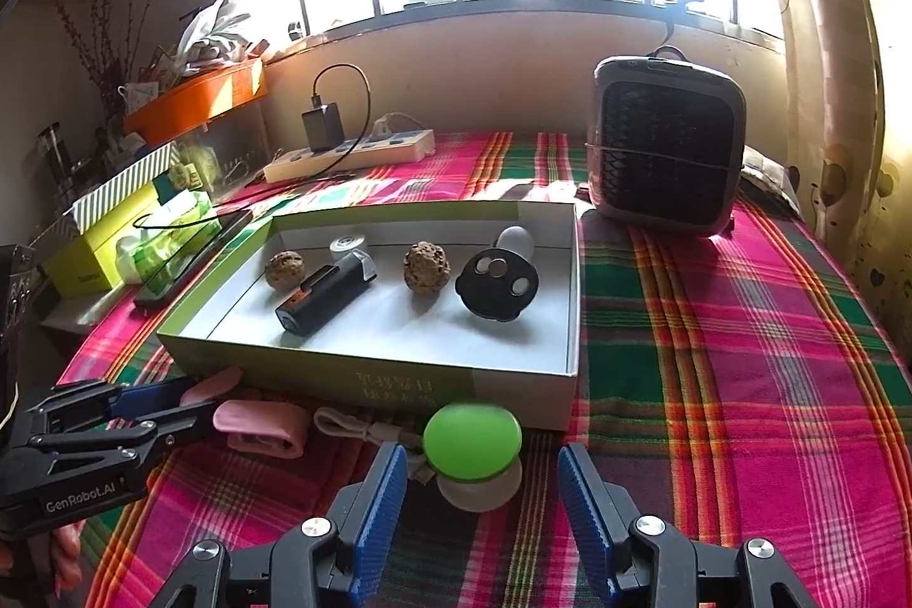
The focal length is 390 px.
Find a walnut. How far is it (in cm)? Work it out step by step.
Pixel: (427, 267)
Edge pixels: (427, 241), (427, 294)
Apparent size = 294 - 241 = 53 px
Actual size ~ 3.0 cm
Distance from the camera = focal length * actual size / apparent size = 390 * 3.0 / 53 = 22.1 cm
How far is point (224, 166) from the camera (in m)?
0.497
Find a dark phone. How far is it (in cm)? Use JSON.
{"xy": [147, 302], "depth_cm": 26.7}
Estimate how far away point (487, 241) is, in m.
0.260
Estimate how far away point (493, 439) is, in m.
0.126
